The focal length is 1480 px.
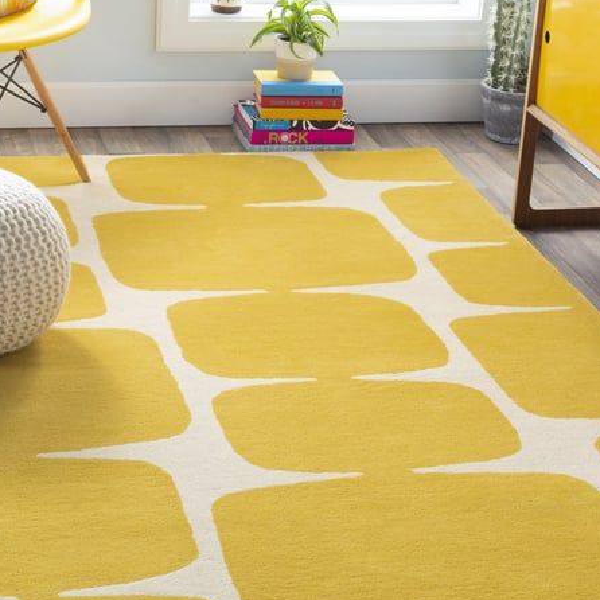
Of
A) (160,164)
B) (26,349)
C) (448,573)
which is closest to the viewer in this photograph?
(448,573)

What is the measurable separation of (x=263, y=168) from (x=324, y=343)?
1.15 metres

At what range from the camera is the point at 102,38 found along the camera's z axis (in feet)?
14.7

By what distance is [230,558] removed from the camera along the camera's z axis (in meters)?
2.41

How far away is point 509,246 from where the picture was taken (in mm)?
3751

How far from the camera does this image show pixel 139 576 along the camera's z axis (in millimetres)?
2355

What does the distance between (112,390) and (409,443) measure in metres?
0.60

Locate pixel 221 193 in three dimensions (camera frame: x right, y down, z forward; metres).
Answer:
(-0.21, -0.29, 4.00)

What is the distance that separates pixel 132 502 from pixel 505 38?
2447 millimetres

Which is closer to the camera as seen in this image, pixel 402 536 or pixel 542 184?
pixel 402 536

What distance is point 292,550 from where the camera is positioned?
2439mm

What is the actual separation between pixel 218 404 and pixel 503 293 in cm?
89

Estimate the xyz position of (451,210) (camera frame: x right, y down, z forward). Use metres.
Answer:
(0.40, -0.24, 3.96)

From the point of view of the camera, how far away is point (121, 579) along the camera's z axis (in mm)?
2345

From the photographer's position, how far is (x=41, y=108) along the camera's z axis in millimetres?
3929

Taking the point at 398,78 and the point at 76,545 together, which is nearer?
the point at 76,545

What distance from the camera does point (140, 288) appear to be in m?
3.39

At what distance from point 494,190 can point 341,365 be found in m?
1.30

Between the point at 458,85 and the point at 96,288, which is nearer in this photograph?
the point at 96,288

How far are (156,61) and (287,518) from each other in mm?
2347

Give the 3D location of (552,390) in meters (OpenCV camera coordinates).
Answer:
(0.52, 0.19, 3.03)

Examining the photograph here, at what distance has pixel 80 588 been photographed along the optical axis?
232cm

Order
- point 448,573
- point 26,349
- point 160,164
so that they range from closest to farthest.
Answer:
point 448,573 → point 26,349 → point 160,164
